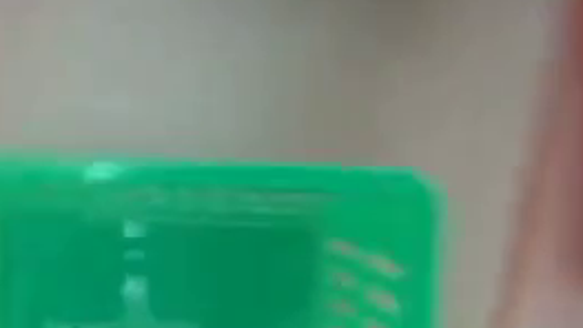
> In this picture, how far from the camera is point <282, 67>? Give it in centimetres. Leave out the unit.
21.7
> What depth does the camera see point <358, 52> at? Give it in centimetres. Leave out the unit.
22.4
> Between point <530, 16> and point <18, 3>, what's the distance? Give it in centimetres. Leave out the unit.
15.5
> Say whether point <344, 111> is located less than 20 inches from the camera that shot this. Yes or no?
yes
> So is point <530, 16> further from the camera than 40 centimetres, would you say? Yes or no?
no
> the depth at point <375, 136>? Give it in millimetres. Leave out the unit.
229
